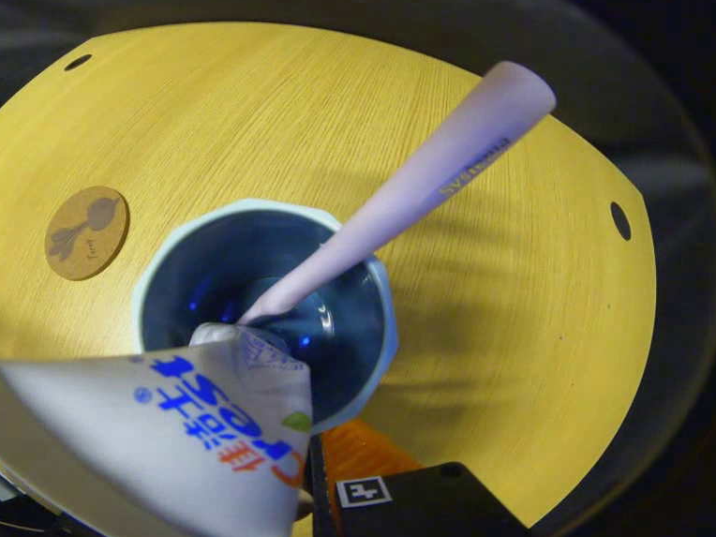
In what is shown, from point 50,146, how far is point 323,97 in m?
0.278

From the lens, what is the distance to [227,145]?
0.615 ft

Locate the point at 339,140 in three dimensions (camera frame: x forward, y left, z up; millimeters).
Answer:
(207, 8, 109)

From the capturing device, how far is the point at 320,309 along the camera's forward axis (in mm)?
132

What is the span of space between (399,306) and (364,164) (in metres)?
0.113

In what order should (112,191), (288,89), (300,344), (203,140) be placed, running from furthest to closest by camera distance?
1. (288,89)
2. (203,140)
3. (112,191)
4. (300,344)

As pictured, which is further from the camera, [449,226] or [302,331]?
[449,226]

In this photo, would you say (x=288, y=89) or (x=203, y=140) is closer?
(x=203, y=140)

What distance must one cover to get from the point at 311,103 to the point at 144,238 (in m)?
0.179

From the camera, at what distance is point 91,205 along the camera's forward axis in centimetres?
15.0

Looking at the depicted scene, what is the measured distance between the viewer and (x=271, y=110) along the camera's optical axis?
204 mm

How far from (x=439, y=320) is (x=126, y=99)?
1.141 ft

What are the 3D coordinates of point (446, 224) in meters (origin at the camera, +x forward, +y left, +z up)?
(0.199, -0.062, 0.034)

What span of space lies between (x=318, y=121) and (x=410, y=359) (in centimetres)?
20.3

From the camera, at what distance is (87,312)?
135mm

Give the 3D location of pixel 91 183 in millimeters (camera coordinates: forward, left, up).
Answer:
(155, 200, 80)

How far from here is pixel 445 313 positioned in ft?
0.600

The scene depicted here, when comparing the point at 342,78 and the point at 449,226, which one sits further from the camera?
the point at 342,78

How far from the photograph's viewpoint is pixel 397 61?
0.258m

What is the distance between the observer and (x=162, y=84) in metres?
0.194

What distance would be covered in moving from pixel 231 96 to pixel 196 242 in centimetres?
21.3

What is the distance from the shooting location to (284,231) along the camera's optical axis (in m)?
0.089

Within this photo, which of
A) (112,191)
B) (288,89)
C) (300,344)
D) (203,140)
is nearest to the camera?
(300,344)
